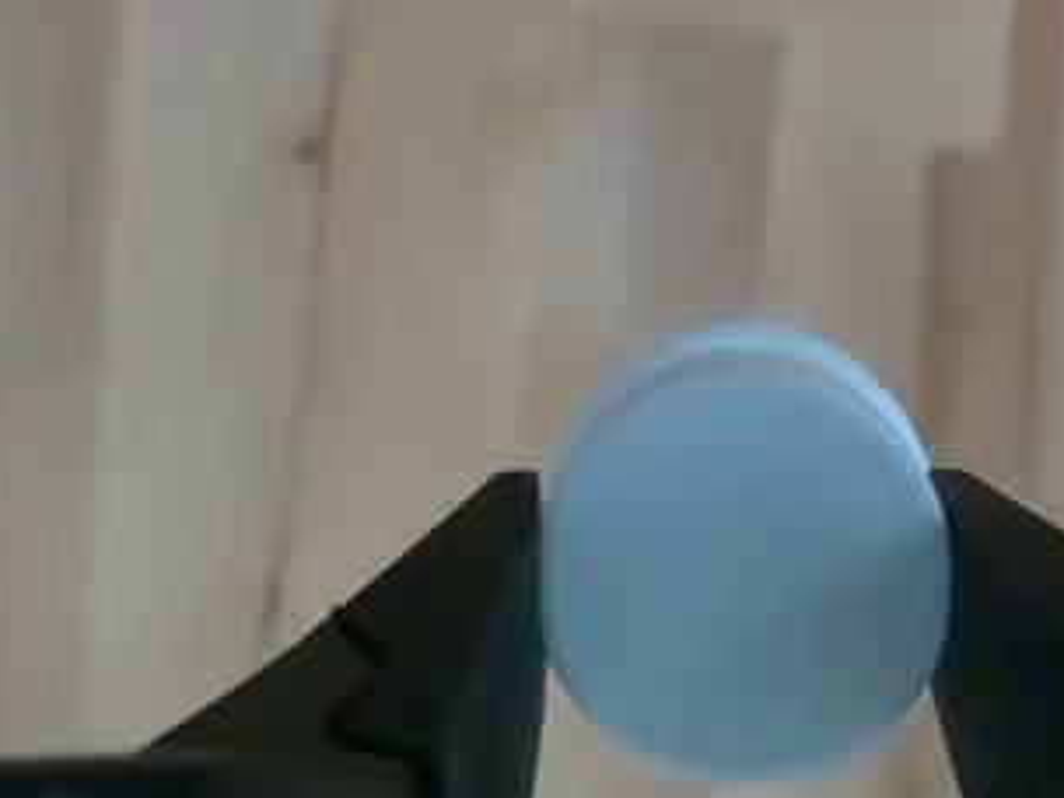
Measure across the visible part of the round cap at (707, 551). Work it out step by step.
Physical size ≈ 3.2 cm
Endpoints: (544, 551), (946, 551)
Size in the image = 946 - 544 = 402 px
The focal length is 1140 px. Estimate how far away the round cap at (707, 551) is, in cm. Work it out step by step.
Distance = focal length · physical size / size in the image = 1140 · 3.2 / 402 = 9.1 cm
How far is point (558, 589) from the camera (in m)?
0.091
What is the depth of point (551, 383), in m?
0.227
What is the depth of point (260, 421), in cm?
23.1
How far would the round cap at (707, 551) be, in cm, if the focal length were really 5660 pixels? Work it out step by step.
Distance = focal length · physical size / size in the image = 5660 · 3.2 / 402 = 45.1 cm
